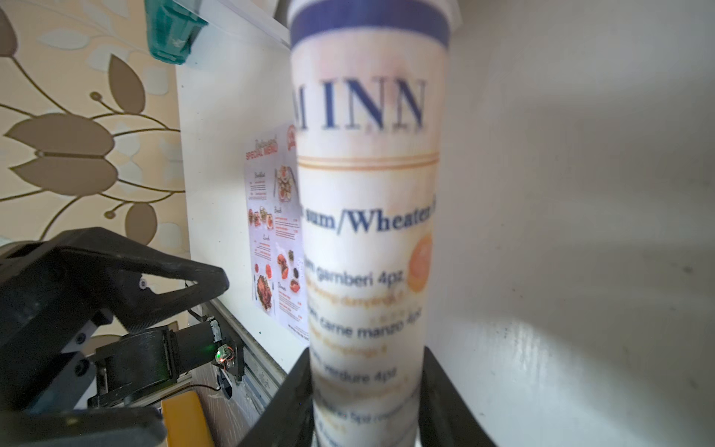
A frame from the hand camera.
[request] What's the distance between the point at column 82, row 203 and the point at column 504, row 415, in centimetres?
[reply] 79.5 cm
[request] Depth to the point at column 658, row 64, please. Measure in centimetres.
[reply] 7.8 cm
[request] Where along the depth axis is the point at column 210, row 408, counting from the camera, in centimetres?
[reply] 54.7 cm
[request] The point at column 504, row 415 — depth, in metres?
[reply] 0.121 m
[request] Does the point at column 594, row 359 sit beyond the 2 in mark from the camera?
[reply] yes
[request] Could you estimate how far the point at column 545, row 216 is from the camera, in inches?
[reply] 4.0 in
